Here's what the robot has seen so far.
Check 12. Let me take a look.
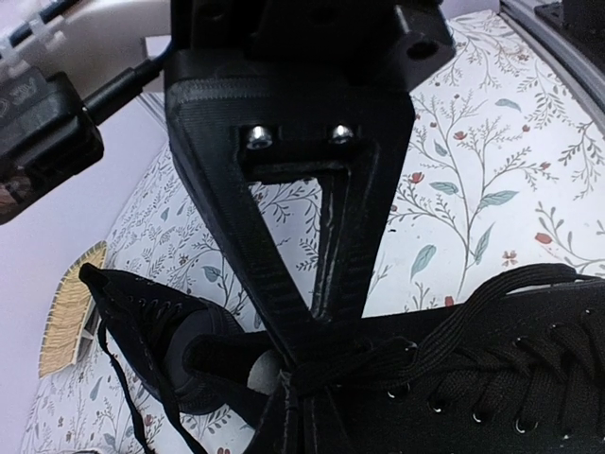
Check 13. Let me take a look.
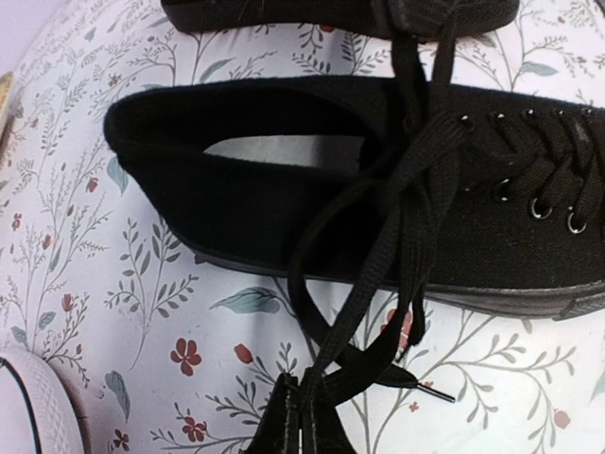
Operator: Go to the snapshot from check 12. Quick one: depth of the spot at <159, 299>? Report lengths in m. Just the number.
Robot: 0.237
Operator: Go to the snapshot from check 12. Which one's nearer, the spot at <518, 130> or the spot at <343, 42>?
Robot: spot at <343, 42>
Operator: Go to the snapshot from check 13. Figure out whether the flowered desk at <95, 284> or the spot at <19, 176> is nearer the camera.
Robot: flowered desk at <95, 284>
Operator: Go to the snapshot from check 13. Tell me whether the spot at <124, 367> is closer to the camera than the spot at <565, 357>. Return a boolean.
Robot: False
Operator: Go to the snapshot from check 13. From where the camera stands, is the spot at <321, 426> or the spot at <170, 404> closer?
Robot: spot at <321, 426>
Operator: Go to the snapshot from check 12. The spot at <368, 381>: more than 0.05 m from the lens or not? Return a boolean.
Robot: True
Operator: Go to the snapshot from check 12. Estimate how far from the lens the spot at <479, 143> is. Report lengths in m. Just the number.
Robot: 0.222
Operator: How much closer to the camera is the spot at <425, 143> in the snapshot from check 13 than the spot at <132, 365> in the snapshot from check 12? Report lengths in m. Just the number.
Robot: 0.150
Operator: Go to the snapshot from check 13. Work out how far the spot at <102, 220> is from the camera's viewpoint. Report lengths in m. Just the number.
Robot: 0.170
